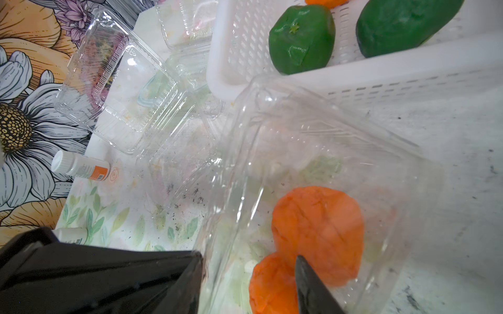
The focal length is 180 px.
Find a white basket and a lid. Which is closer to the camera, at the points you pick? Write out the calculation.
White basket: pixel (456, 64), depth ≈ 8.7 cm
Lid: pixel (61, 164), depth ≈ 32.3 cm
Compare the depths: 8.7 < 32.3
Closer to the camera: white basket
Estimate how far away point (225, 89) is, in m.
0.153
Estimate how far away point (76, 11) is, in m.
0.498
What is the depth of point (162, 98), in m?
0.370
